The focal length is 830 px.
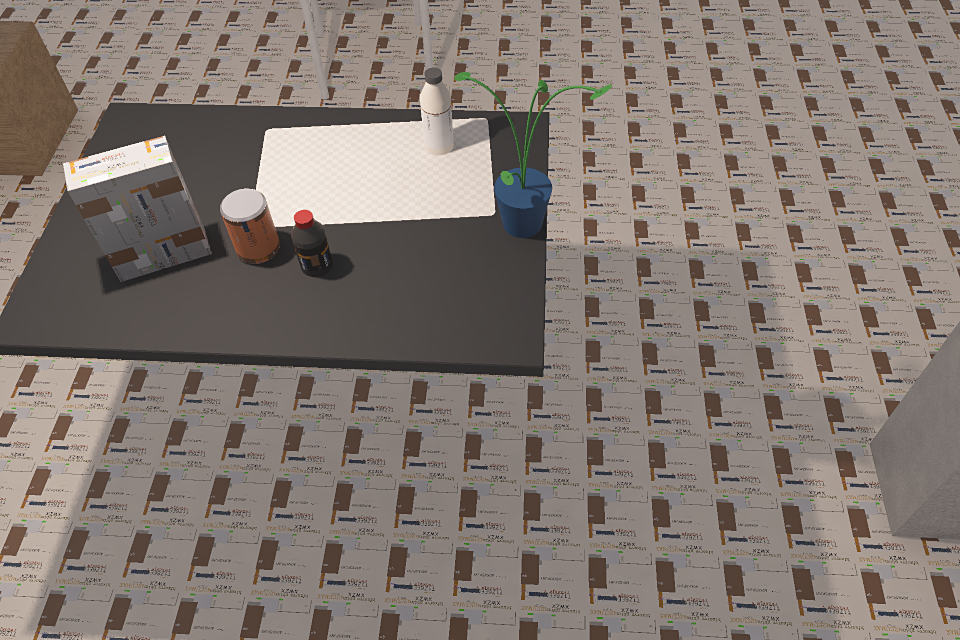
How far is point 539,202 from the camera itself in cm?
133.9

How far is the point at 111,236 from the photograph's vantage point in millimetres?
1296

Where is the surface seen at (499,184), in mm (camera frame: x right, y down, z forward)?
(32, -224, 1367)

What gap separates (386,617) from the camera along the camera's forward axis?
184.3 cm

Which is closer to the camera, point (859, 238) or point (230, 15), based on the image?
point (859, 238)

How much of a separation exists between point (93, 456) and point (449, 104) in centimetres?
134.4

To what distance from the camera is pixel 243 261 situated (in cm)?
138.8

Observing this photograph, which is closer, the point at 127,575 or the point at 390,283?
the point at 390,283

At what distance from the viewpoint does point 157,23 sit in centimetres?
324.4

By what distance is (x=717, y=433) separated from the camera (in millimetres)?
2098

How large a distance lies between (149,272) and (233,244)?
0.498ft

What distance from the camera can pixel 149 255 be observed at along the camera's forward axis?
135.4 centimetres

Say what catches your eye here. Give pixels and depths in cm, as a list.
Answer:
- can [250, 225]: 131.3 cm

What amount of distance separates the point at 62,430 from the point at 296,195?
1132 mm

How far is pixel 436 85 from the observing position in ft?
4.691

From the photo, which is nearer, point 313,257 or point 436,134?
point 313,257

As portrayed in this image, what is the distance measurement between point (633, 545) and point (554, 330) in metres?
0.642

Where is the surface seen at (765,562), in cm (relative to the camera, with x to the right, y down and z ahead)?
(65.5, 55.7, 189.6)
